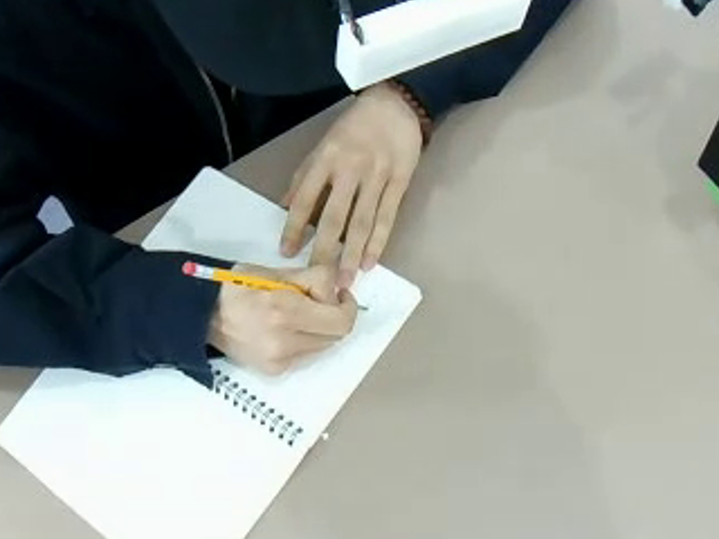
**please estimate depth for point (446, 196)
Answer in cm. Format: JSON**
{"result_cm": 62.8}

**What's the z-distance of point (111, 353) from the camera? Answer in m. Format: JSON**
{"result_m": 0.559}

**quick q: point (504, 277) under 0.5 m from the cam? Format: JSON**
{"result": false}

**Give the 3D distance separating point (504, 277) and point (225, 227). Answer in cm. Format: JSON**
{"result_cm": 21.7}

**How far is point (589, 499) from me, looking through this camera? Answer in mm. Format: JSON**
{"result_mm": 526}

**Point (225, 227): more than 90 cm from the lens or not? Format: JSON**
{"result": false}

